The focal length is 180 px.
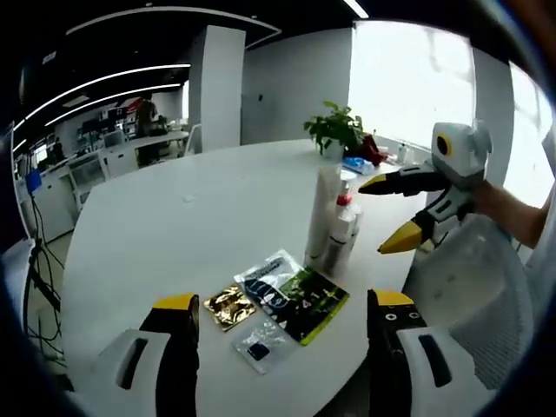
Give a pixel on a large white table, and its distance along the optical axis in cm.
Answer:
(156, 234), 36.6 cm

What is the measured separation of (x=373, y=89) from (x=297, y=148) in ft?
5.51

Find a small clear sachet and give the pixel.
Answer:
(258, 344)

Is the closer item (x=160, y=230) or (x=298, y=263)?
(x=298, y=263)

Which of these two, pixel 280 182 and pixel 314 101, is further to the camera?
pixel 314 101

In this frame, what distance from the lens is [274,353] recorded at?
0.604ft

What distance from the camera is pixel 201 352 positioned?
0.17 m

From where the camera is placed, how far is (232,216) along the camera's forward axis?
18.00 inches

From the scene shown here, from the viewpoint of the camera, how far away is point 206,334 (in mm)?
195

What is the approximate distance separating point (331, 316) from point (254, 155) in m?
0.93

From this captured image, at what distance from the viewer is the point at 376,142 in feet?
6.68

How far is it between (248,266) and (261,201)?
0.806ft

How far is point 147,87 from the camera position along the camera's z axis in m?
3.56

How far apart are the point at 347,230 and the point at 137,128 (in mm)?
4198

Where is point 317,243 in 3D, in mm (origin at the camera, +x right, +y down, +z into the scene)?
(58, 57, 290)

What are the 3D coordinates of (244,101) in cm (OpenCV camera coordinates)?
(-76.3, -219.9, 327.5)

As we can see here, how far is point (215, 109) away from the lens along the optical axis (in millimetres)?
2409

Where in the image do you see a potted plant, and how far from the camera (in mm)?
[333,129], 940 mm

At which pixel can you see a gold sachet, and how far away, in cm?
(228, 305), 24.4 cm

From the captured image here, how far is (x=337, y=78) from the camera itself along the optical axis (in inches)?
80.72
